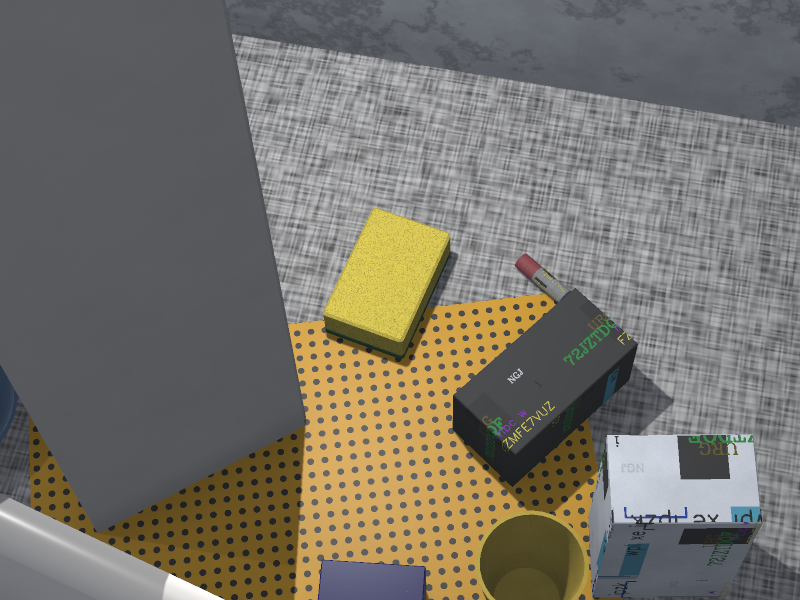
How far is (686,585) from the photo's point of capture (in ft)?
3.919

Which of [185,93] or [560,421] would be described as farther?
[560,421]

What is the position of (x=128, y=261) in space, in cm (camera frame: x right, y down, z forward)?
(-15.9, -2.3, 96.0)

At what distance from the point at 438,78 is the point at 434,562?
1.450 feet

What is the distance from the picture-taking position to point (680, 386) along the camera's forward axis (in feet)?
4.266

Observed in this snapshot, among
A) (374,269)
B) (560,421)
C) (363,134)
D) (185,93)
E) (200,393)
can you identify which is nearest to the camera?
(185,93)

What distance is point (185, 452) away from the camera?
121.7 centimetres

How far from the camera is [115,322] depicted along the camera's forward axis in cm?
100.9

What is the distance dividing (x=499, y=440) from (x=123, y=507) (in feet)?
0.950

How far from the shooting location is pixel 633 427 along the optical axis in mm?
1285

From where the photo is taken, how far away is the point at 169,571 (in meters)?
1.240

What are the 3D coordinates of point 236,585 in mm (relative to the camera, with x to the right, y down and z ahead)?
(-123, 215, 1234)

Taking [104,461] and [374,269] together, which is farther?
[374,269]

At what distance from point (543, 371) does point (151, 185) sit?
42.4cm

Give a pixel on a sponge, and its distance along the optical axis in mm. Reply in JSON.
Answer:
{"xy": [387, 283], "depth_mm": 1309}

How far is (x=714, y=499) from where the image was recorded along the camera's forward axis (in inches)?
42.54

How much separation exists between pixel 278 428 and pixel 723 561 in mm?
354

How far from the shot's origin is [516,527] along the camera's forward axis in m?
1.173
